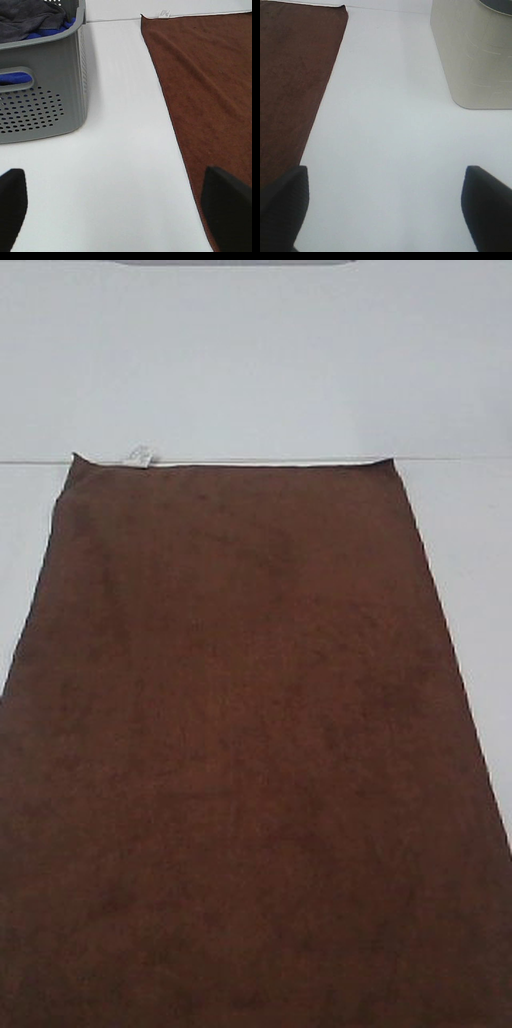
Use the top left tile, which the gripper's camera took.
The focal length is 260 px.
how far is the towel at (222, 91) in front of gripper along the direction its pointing 39.1 centimetres
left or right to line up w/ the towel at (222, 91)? right
